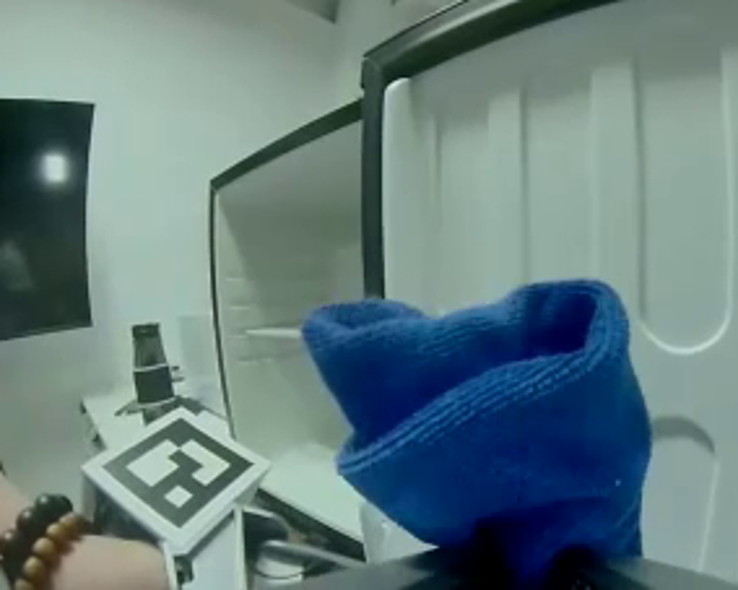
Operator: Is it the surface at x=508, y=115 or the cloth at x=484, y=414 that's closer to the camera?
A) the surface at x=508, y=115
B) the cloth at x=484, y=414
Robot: B)
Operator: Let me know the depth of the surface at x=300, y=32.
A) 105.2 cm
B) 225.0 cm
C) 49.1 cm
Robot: B)
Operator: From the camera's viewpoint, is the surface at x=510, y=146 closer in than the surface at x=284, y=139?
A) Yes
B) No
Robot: A)
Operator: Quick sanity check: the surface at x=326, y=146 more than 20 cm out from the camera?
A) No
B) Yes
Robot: B)
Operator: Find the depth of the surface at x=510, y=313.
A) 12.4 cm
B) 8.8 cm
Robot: B)
